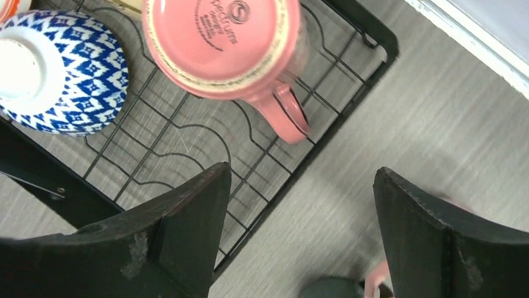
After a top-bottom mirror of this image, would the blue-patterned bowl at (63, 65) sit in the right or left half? left
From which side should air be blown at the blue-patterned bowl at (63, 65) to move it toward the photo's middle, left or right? left
